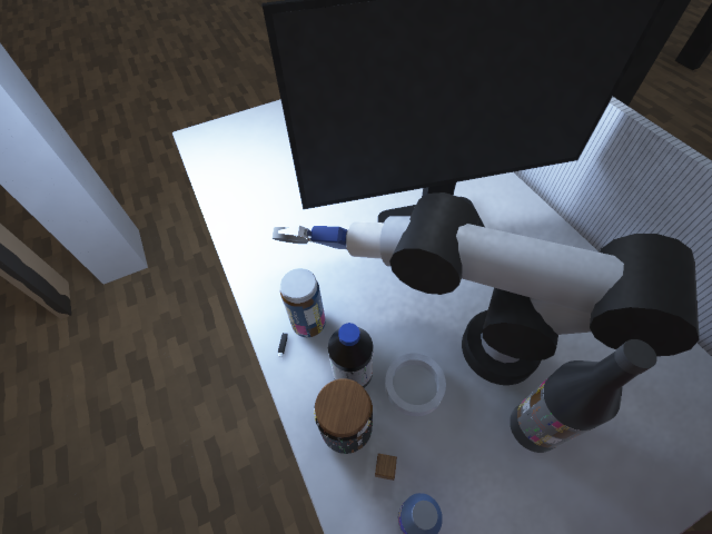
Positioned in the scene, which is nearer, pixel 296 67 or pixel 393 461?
pixel 296 67

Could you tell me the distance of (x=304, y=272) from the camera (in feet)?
2.115

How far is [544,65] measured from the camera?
0.579 m

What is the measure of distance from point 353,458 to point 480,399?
22.8cm

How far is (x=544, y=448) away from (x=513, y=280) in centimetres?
27.8

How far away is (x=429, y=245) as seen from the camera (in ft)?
1.674

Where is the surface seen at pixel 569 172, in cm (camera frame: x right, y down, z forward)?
(45.2, -19.9, 84.6)

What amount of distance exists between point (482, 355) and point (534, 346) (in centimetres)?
12.6

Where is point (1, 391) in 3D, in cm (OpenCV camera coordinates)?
(-127.3, 44.6, 143.4)

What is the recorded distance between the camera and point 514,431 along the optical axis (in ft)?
2.038

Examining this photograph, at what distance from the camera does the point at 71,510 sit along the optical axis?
121.7cm

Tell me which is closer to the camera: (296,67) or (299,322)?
(296,67)

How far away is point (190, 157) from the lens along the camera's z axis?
1029mm

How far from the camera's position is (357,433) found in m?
0.541

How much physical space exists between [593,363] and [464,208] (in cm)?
24.6

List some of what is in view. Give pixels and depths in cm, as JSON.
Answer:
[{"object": "jar", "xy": [303, 302], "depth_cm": 62.7}, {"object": "bottle", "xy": [577, 397], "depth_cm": 45.7}, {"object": "cube", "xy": [385, 466], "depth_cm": 58.3}]

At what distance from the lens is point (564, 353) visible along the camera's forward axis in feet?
2.307

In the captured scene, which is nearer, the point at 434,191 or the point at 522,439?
the point at 522,439
